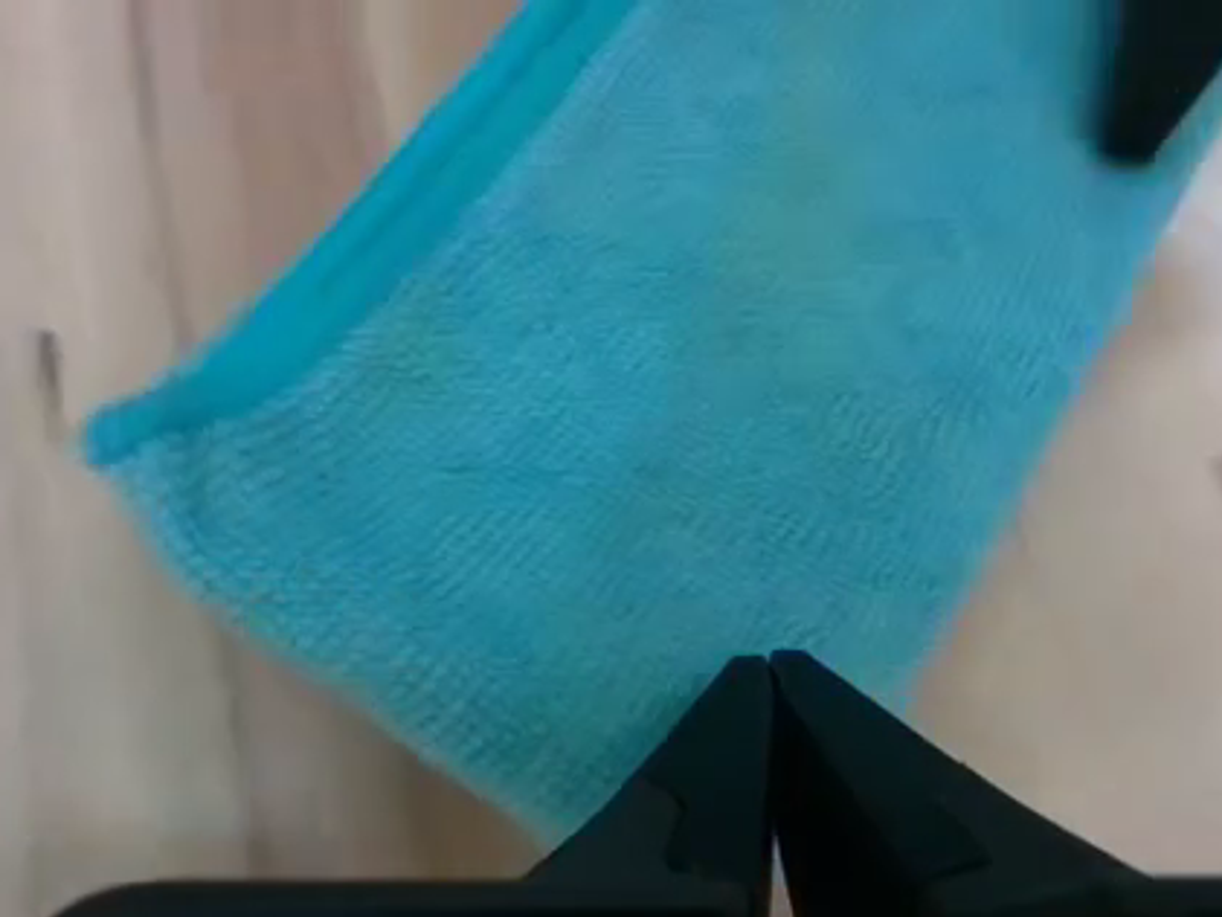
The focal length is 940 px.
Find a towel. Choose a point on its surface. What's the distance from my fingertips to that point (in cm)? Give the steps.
Where the fingertips would meet: pixel (763, 697), depth ≈ 11.0 cm
Towel: pixel (605, 433), depth ≈ 13.5 cm
Ahead = object depth - fingertip depth = 13.5 - 11.0 = 2.5 cm
Right of the fingertips ≈ -2.0 cm
Down from the fingertips ≈ -3.3 cm
Distance = sqrt(ahead^2 + right^2 + down^2) = sqrt(2.5^2 + (-2.0)^2 + (-3.3)^2) = 4.6 cm
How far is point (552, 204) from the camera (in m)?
0.142
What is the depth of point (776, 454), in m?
0.142
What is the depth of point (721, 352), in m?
0.144
